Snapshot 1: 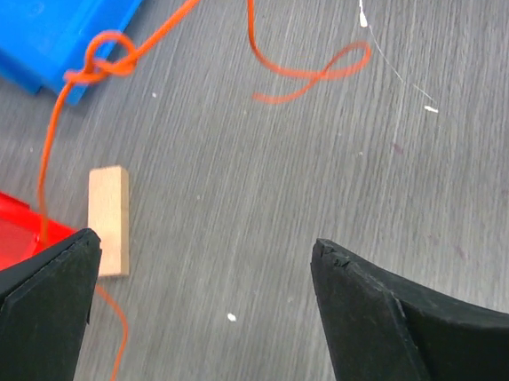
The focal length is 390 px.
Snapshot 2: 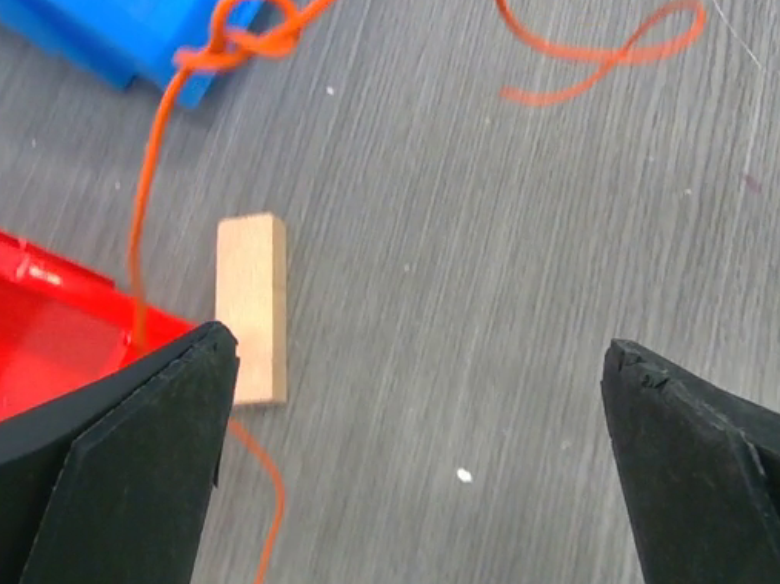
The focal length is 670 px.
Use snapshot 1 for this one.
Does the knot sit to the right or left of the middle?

left

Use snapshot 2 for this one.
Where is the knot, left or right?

left

